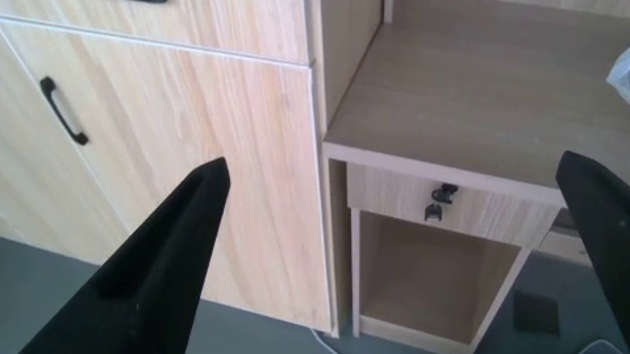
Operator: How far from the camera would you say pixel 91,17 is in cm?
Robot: 53.3 centimeters.
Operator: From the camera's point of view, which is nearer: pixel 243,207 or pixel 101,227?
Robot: Pixel 243,207.
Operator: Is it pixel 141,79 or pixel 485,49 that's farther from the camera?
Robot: Pixel 485,49.
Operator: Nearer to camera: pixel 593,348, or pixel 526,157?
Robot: Pixel 526,157.
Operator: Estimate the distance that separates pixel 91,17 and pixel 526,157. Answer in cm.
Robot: 55.1 centimeters.
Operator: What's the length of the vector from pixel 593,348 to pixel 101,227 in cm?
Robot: 117.4 centimeters.
